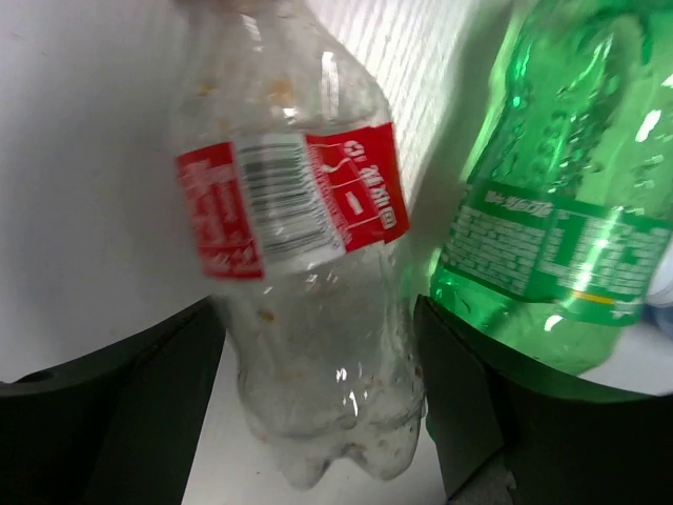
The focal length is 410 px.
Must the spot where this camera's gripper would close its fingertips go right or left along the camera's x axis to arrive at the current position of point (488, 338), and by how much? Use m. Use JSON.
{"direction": "right", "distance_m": 0.045}

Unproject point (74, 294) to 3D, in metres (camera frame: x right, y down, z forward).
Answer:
(-0.094, 0.013, 0.147)

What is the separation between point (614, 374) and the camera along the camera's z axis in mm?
206

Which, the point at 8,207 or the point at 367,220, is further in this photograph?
the point at 8,207

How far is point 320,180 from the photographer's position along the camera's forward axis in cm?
9.8

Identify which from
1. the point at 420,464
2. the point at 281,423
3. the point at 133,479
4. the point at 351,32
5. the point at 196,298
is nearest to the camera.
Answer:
the point at 133,479

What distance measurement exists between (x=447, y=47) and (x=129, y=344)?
134mm

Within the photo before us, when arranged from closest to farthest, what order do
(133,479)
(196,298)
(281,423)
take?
(133,479) < (281,423) < (196,298)

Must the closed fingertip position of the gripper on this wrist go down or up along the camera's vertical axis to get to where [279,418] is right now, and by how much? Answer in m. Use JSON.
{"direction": "down", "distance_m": 0.026}

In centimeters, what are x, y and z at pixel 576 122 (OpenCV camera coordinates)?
(6.3, -3.5, 10.6)

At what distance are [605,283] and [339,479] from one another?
0.15 m

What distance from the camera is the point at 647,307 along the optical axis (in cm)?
18.0

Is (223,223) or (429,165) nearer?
(223,223)

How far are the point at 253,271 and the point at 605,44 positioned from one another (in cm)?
10.6

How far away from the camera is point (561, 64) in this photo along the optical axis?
0.11 metres

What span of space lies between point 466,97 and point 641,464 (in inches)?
5.13

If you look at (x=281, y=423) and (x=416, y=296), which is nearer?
(x=281, y=423)

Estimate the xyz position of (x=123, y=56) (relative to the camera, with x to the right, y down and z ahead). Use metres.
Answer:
(-0.065, -0.062, 0.125)

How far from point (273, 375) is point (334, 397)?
0.02 meters

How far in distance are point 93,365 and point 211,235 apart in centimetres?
3.8

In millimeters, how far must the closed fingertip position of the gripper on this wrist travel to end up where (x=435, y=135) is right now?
75

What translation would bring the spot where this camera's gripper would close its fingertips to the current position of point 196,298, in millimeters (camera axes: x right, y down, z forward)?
(-47, -2, 6)

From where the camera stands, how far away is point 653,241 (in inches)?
4.22

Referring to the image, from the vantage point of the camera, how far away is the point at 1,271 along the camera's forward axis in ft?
0.46

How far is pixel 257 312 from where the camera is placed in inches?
4.13

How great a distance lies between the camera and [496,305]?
117 millimetres

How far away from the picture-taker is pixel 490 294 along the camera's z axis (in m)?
0.12
